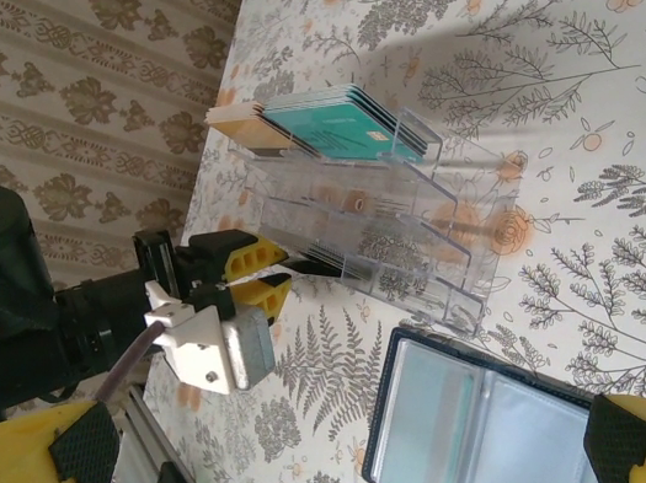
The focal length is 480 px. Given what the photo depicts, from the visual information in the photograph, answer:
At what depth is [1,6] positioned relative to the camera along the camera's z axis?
62.5 centimetres

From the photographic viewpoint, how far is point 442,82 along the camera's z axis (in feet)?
1.11

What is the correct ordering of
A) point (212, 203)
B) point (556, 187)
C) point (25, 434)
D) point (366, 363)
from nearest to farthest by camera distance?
point (25, 434)
point (556, 187)
point (366, 363)
point (212, 203)

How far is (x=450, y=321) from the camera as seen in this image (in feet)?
0.95

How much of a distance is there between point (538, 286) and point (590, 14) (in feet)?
0.50

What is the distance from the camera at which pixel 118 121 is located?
0.71 m

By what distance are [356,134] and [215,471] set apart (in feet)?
1.31

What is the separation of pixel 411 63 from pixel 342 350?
0.23 m

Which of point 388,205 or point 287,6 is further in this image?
point 287,6

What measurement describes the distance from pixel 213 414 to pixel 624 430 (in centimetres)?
49.8

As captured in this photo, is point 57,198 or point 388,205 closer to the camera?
point 388,205

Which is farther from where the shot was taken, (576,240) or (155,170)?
(155,170)

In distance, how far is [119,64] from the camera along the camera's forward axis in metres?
0.71

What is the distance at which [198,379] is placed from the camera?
267mm

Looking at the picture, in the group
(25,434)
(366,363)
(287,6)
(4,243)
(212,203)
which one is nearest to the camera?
(25,434)

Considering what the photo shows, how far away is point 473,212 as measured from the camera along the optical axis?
0.29 m

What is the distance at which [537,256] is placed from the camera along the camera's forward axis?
25.3 cm

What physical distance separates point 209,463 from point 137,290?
29.1cm

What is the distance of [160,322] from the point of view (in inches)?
9.55

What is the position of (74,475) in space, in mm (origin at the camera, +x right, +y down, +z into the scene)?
(-42, 39, 83)

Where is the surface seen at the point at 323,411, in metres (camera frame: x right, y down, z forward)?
(0.000, 0.132, 0.373)

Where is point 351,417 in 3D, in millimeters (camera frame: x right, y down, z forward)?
(21, 126, 345)

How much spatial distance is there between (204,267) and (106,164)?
19.40 inches
